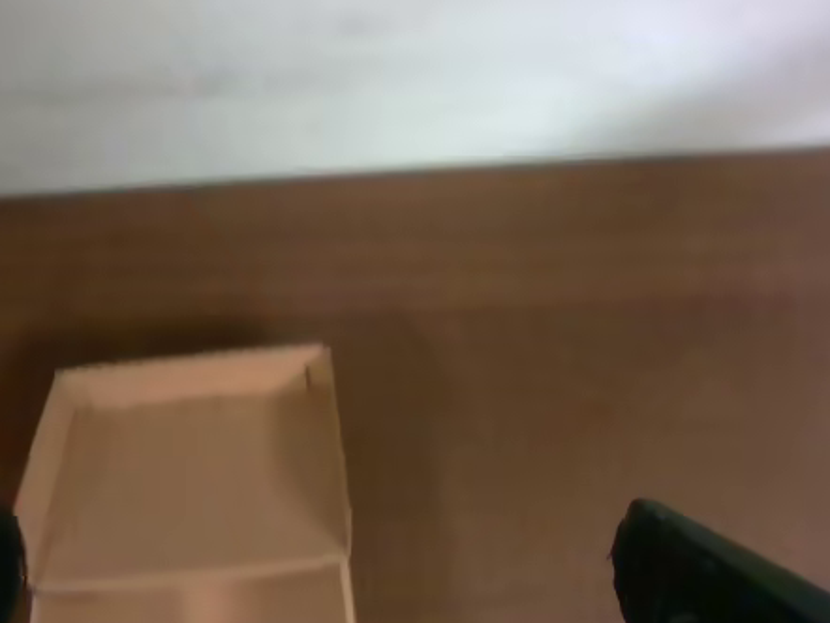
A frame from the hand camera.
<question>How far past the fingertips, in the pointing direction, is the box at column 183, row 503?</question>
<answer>I'd say 0.242 m.</answer>
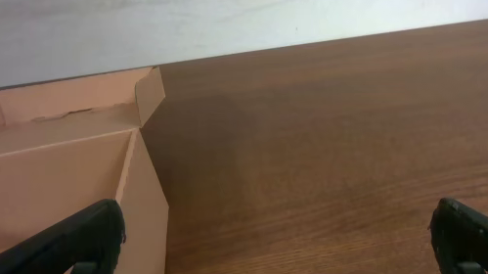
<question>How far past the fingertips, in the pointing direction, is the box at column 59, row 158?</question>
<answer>I'd say 0.140 m.</answer>
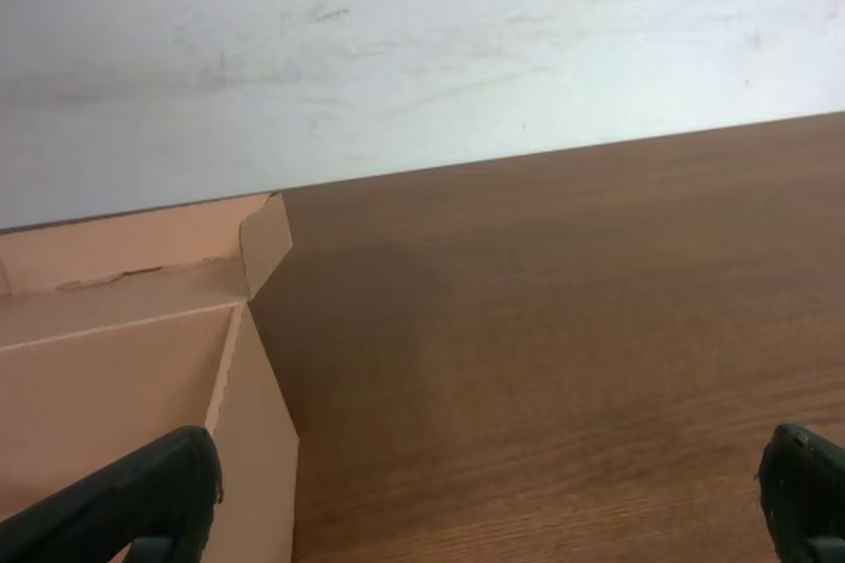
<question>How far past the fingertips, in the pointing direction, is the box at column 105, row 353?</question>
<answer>I'd say 0.137 m.</answer>
